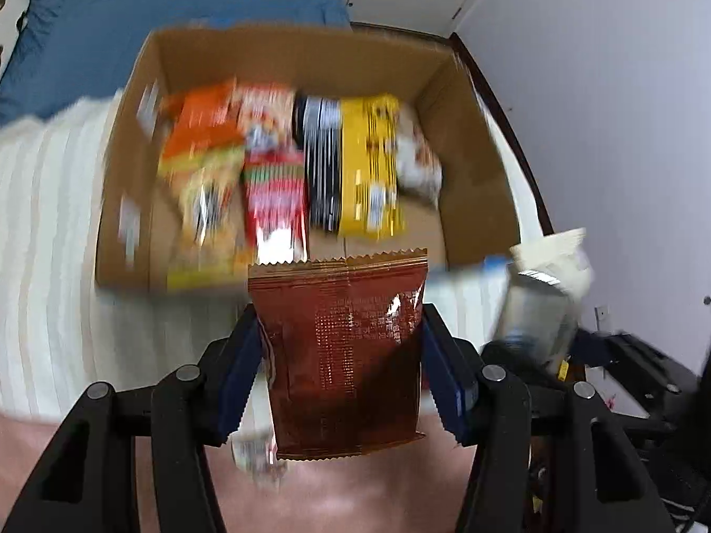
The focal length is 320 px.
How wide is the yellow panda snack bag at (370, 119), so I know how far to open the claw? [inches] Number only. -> 2
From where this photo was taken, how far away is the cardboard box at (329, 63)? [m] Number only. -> 0.33
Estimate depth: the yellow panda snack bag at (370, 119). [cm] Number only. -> 34
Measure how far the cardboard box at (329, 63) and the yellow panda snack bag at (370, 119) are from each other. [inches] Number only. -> 3
